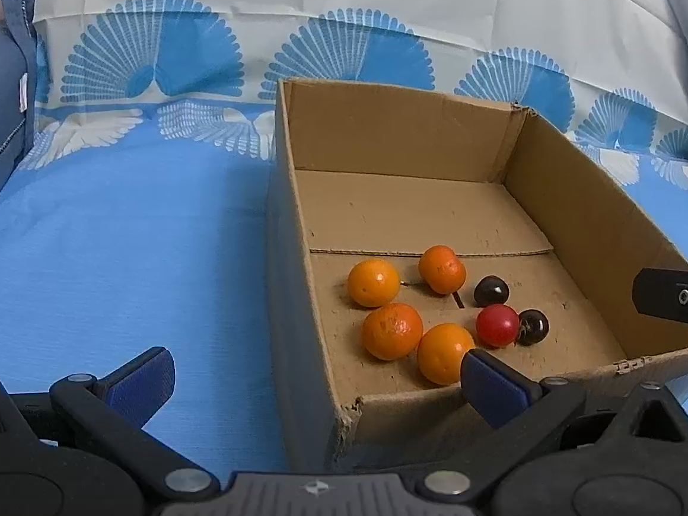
(1) how wide is the tangerine at (x=393, y=330), more than 2.3 centimeters?
Solution: yes
(2) Which has more distance from the camera: the cardboard box or the tangerine at (x=393, y=330)?
Solution: the cardboard box
